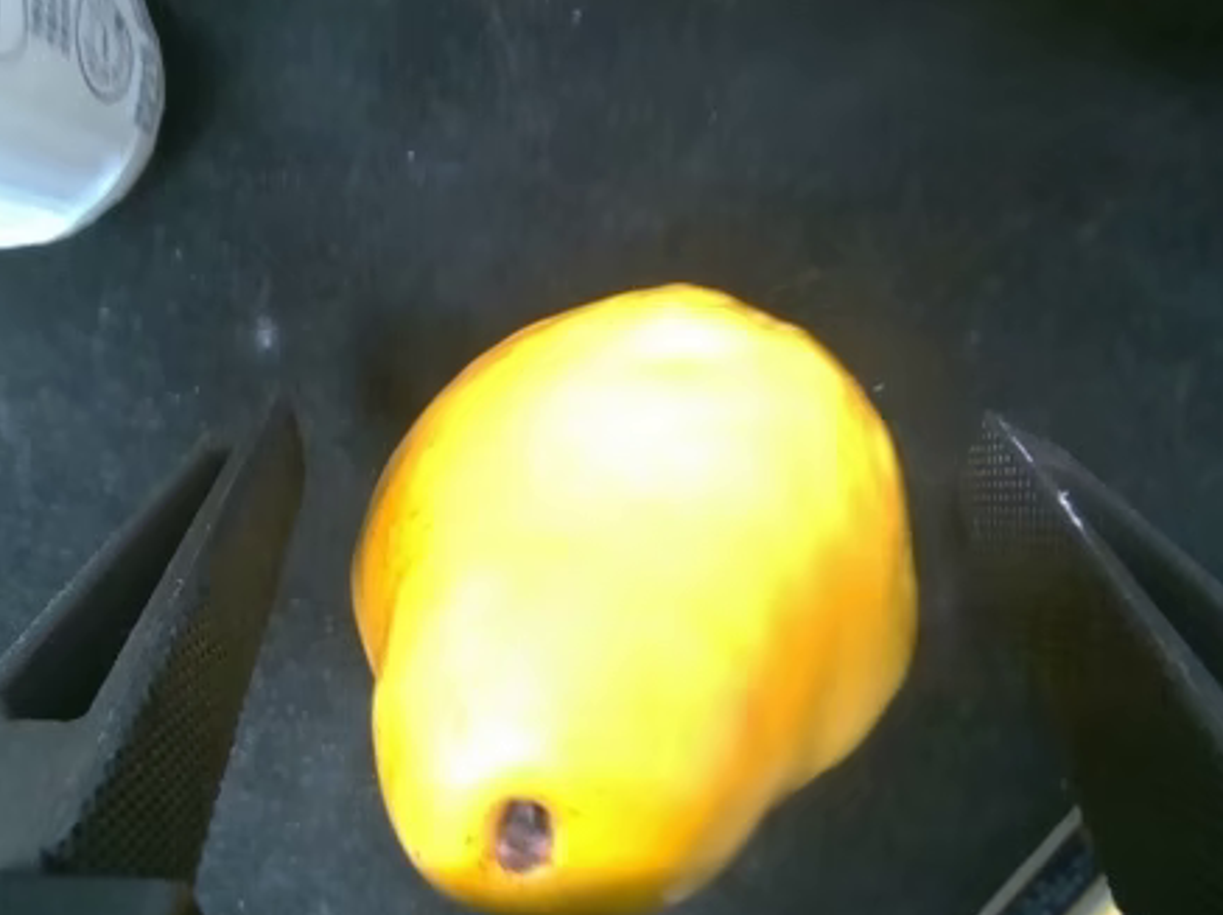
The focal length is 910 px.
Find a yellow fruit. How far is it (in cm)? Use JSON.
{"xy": [633, 577], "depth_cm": 7.6}
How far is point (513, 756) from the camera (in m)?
0.069
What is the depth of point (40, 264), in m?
0.136
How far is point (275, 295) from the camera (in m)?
0.136
